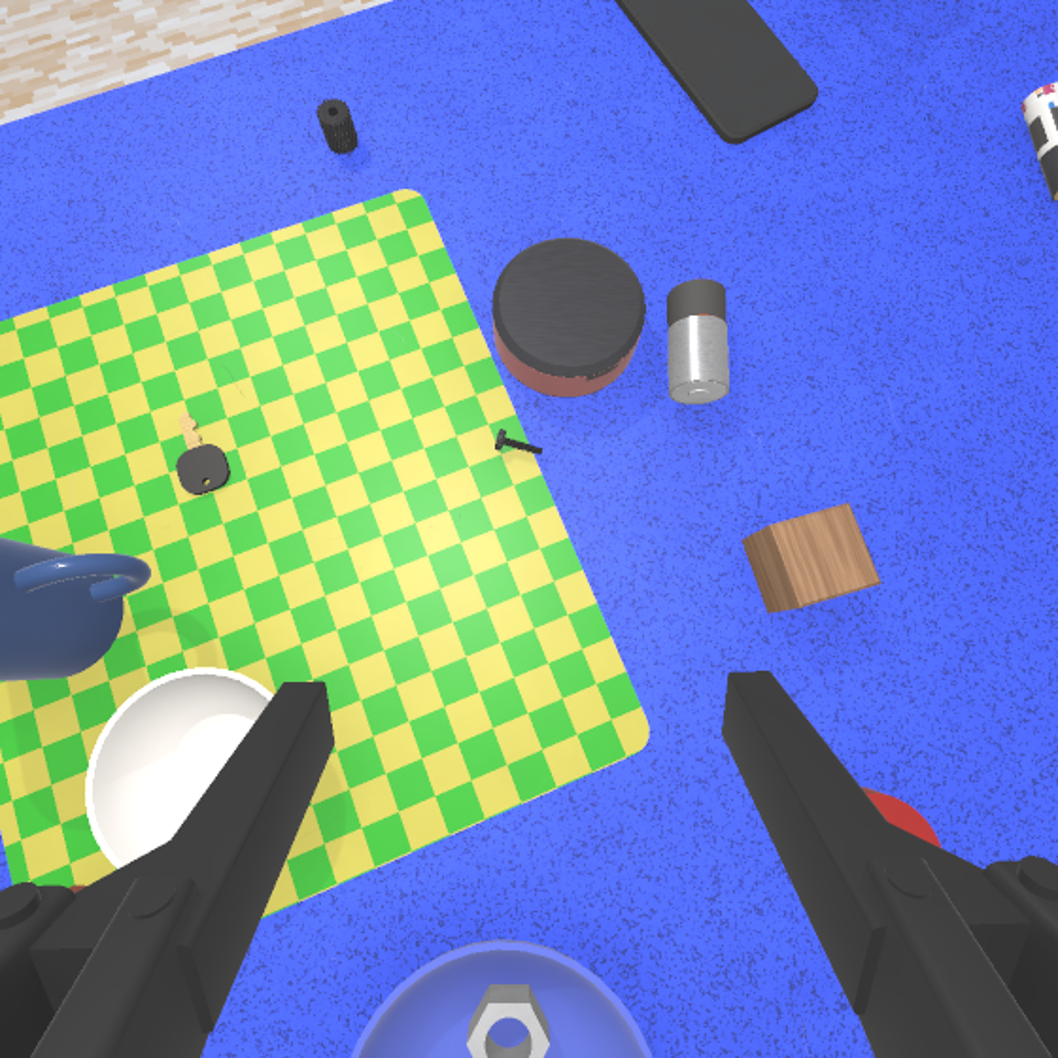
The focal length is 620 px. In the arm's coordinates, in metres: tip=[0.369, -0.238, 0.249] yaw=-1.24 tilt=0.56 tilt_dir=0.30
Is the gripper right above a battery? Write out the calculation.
Battery: pixel (698, 342)
Spot straight below the gripper: (519, 676)
Error right in the picture ≈ 0.100 m
Error up in the picture ≈ 0.174 m
Picture right, in the arm's axes = (cos(yaw), sin(yaw)) = (cos(-1.24), sin(-1.24)) = (0.325, -0.946)
Picture up, in the arm's axes = (-sin(yaw), cos(yaw)) = (0.946, 0.325)
Move = error right * picture right + error up * picture up = 0.100 * (0.325, -0.946) + 0.174 * (0.946, 0.325) = (0.197, -0.038) m
Goal = tip + move = (0.369, -0.238) + (0.197, -0.038) = (0.566, -0.276) m
Distance to move = sqrt(0.197^2 + (-0.038)^2) = 0.201 m
Lined up (within 0.02 m)? 0.201 >= 0.02, so no
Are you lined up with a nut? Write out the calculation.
Nut: pixel (505, 1006)
Spot straight below the gripper: (519, 676)
Error right in the picture ≈ -0.010 m
Error up in the picture ≈ -0.143 m
Picture right, in the arm's axes = (cos(yaw), sin(yaw)) = (cos(-1.24), sin(-1.24)) = (0.325, -0.946)
Picture up, in the arm's axes = (-sin(yaw), cos(yaw)) = (0.946, 0.325)
Move = error right * picture right + error up * picture up = -0.010 * (0.325, -0.946) + (-0.143) * (0.946, 0.325) = (-0.139, -0.037) m
Goal = tip + move = (0.369, -0.238) + (-0.139, -0.037) = (0.230, -0.275) m
Distance to move = sqrt((-0.139)^2 + (-0.037)^2) = 0.144 m
Lined up (within 0.02 m)? 0.144 >= 0.02, so no
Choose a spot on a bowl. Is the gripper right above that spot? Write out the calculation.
Bowl: pixel (165, 756)
Spot straight below the gripper: (519, 676)
Error right in the picture ≈ -0.179 m
Error up in the picture ≈ -0.035 m
Picture right, in the arm's axes = (cos(yaw), sin(yaw)) = (cos(-1.24), sin(-1.24)) = (0.325, -0.946)
Picture up, in the arm's axes = (-sin(yaw), cos(yaw)) = (0.946, 0.325)
Move = error right * picture right + error up * picture up = -0.179 * (0.325, -0.946) + (-0.035) * (0.946, 0.325) = (-0.091, 0.158) m
Goal = tip + move = (0.369, -0.238) + (-0.091, 0.158) = (0.278, -0.080) m
Distance to move = sqrt((-0.091)^2 + 0.158^2) = 0.182 m
Lined up (within 0.02 m)? 0.182 >= 0.02, so no
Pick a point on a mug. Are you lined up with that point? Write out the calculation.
Mug: pixel (61, 613)
Spot straight below the gripper: (519, 676)
Error right in the picture ≈ -0.211 m
Error up in the picture ≈ 0.034 m
Picture right, in the arm's axes = (cos(yaw), sin(yaw)) = (cos(-1.24), sin(-1.24)) = (0.325, -0.946)
Picture up, in the arm's axes = (-sin(yaw), cos(yaw)) = (0.946, 0.325)
Move = error right * picture right + error up * picture up = -0.211 * (0.325, -0.946) + 0.034 * (0.946, 0.325) = (-0.036, 0.211) m
Goal = tip + move = (0.369, -0.238) + (-0.036, 0.211) = (0.333, -0.027) m
Distance to move = sqrt((-0.036)^2 + 0.211^2) = 0.214 m
Lined up (within 0.02 m)? 0.214 >= 0.02, so no
